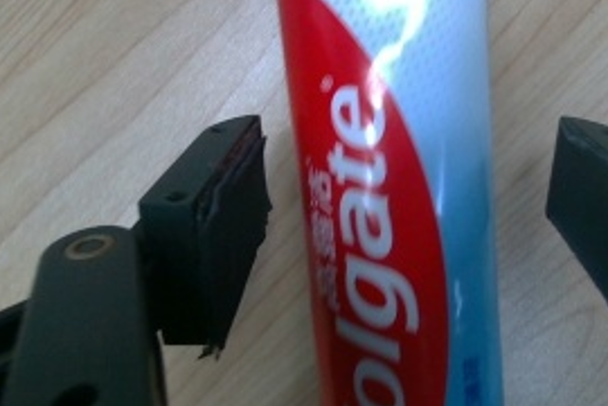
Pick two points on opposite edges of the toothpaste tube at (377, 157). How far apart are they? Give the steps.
Real span ≈ 3.7 cm
Endpoints: (297, 161), (489, 153)
Apparent span = √((489 − 297)² + (161 − 153)²) = 192 px
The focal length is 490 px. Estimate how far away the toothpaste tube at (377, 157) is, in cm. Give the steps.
Depth = focal length × real span / apparent span = 490 × 3.7 / 192 = 9.4 cm
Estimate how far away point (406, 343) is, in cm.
8.7
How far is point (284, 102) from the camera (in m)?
0.118
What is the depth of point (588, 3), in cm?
11.8
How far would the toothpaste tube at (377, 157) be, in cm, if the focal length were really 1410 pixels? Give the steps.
Depth = focal length × real span / apparent span = 1410 × 3.7 / 192 = 27.2 cm
